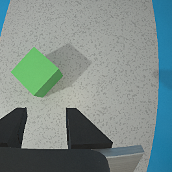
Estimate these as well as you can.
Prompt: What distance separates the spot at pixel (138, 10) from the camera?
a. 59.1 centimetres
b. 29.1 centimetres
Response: b

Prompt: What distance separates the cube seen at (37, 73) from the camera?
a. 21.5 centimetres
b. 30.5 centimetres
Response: a

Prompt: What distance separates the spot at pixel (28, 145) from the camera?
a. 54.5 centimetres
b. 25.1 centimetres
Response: b

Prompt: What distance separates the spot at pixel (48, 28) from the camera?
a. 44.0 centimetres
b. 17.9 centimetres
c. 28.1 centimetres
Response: c

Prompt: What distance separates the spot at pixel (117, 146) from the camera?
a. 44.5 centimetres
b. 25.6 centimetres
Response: b

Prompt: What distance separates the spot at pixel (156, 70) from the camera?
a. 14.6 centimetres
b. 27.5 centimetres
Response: b

